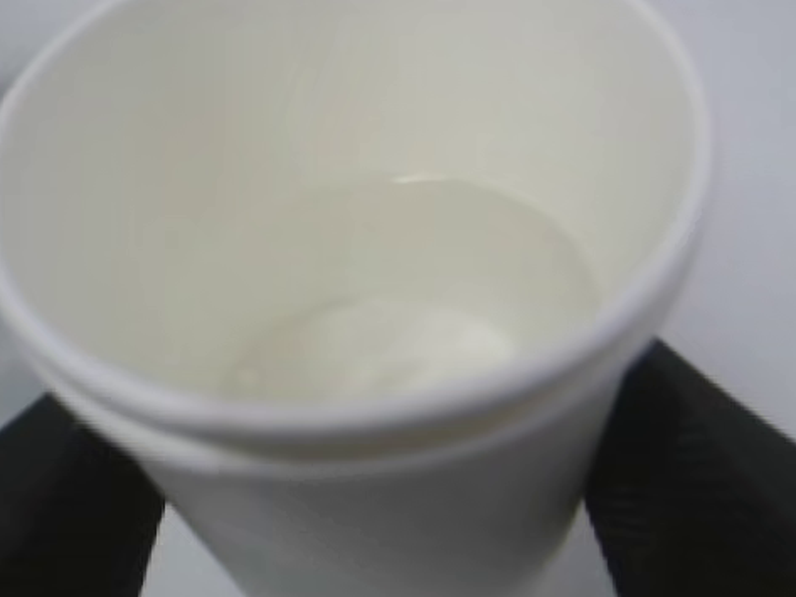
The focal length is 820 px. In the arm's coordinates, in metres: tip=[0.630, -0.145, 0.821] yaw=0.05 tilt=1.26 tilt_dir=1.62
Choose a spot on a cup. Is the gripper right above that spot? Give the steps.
Cup: at (347, 241)
Where the gripper would land: (379, 548)
Gap right in the picture ≈ -0.004 m
Gap up in the picture ≈ 0.019 m
Picture right, in the arm's axes = (cos(yaw), sin(yaw)) = (cos(0.05), sin(0.05)) = (0.999, 0.050)
Picture up, in the arm's axes = (-sin(yaw), cos(yaw)) = (-0.050, 0.999)
Move = gap right × picture right + gap up × picture up = -0.004 × (0.999, 0.050) + 0.019 × (-0.050, 0.999) = (-0.005, 0.019) m
Goal = tip + move = (0.630, -0.145) + (-0.005, 0.019) = (0.625, -0.126) m
Distance to move = √((-0.005)² + 0.019²) = 0.01965 m
Lined up (within 0.02 m)? 0.01965 < 0.02, so yes
